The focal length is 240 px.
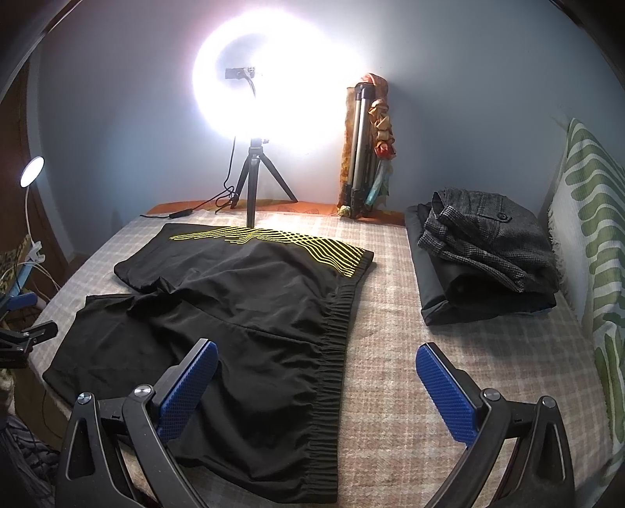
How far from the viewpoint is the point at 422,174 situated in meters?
0.49

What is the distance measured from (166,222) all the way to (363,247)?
50.2 centimetres

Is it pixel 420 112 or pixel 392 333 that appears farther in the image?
pixel 420 112

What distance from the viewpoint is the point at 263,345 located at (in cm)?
26.3

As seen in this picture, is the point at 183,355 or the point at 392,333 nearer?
the point at 183,355

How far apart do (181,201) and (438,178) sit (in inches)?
29.74

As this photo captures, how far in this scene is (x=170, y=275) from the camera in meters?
0.36

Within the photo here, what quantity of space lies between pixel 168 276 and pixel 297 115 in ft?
1.41

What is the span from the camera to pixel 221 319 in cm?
28.8

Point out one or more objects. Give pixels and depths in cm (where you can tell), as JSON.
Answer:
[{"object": "checked bed", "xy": [391, 332], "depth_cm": 28.5}, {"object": "folded tripod", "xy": [359, 149], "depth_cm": 43.0}, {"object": "green-patterned pillow", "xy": [590, 235]}, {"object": "ring light", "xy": [270, 90]}, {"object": "elastic waistband", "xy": [332, 352], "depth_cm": 25.2}]

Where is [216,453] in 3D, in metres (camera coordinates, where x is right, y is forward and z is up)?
(-0.090, 0.161, -0.170)

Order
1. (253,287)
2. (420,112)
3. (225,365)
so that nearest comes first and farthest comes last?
(225,365)
(253,287)
(420,112)

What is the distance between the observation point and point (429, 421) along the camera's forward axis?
0.619 feet

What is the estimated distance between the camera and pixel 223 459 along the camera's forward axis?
0.518 ft

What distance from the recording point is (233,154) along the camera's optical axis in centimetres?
55.6

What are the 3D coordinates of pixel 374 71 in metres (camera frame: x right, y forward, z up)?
(0.130, 0.365, 0.420)

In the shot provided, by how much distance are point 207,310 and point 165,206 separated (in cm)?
56.8

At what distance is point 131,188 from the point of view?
0.67 metres
